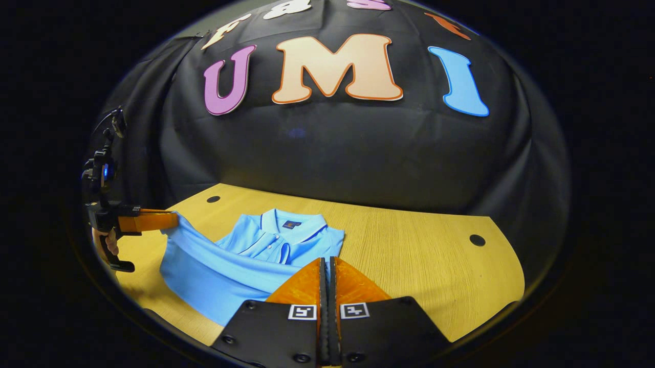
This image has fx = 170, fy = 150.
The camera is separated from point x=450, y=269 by 8.6 in.
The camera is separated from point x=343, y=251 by 12.1 in.
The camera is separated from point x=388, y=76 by 12.3 in.
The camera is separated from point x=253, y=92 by 15.3 in.
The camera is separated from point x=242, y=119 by 17.3 in.
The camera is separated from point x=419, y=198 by 17.1 in.
